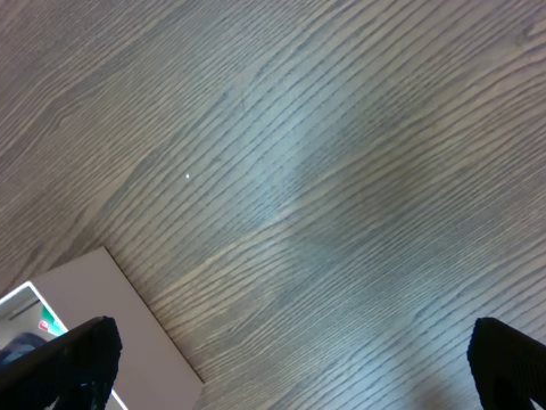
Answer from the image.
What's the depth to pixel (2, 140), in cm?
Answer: 39.5cm
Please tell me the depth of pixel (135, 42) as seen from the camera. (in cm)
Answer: 35.8cm
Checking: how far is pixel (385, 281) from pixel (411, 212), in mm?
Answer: 74mm
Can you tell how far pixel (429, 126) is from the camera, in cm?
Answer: 33.2cm
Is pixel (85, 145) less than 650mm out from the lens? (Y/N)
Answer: Y
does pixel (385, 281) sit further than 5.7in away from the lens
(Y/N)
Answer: Y
